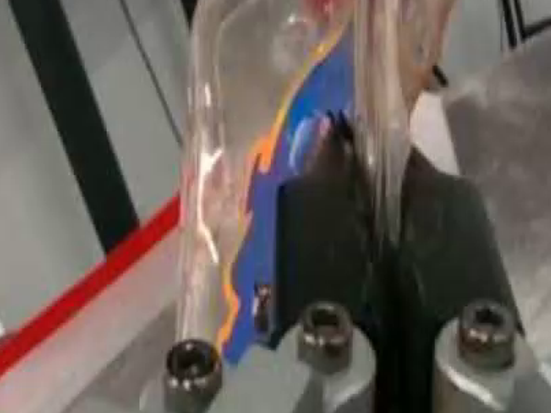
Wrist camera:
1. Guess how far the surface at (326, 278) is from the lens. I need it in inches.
around 4.0 inches
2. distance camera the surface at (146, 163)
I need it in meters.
around 1.221 meters
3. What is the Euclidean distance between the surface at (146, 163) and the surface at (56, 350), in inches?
around 39.2 inches
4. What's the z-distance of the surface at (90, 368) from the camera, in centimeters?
around 24.7 centimeters
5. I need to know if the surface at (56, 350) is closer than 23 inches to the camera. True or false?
true
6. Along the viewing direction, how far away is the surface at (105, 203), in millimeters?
around 834 millimeters
